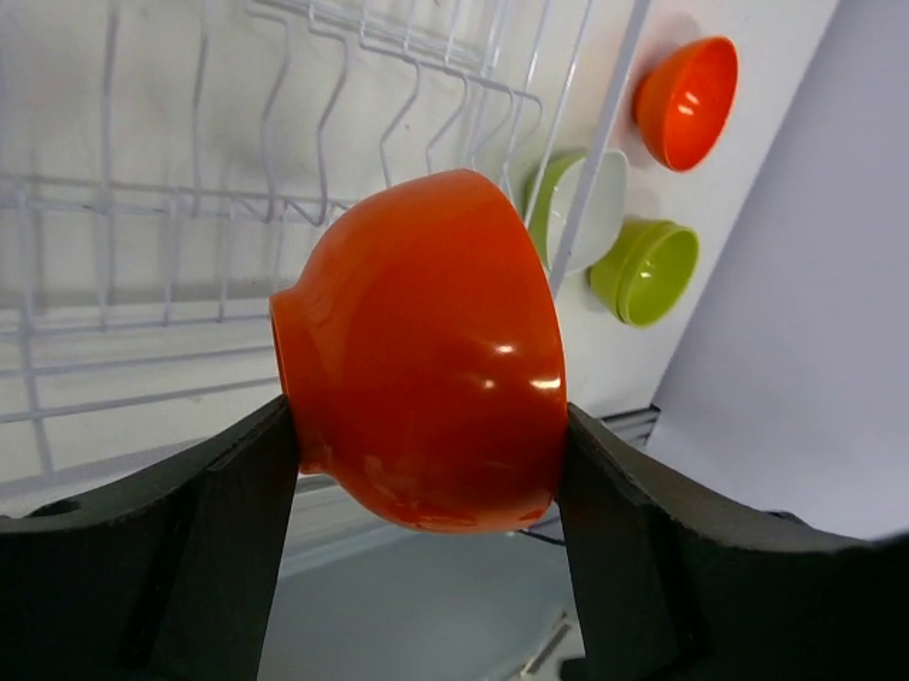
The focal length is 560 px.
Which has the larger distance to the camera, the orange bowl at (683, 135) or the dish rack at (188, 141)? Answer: the orange bowl
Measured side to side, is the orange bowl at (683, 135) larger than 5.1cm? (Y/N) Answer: Y
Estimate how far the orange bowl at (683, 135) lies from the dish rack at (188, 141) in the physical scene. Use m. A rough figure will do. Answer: 0.44m
